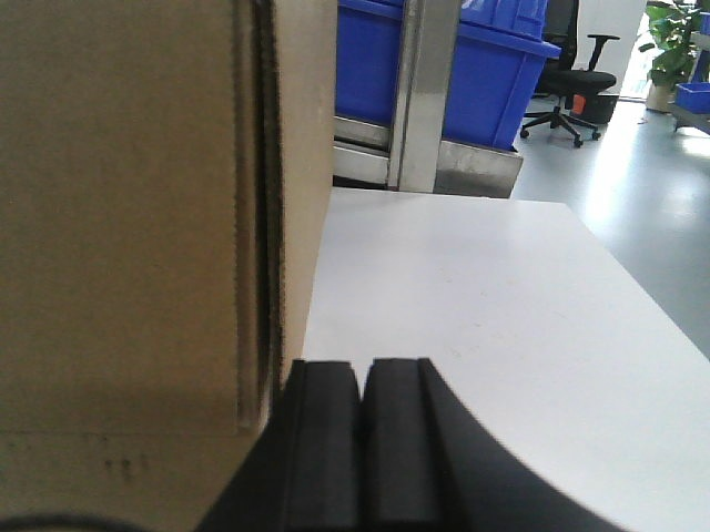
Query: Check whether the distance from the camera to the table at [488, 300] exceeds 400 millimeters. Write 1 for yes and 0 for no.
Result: 1
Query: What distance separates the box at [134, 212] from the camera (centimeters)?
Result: 13.6 centimeters.
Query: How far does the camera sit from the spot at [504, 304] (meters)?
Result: 0.503 meters.
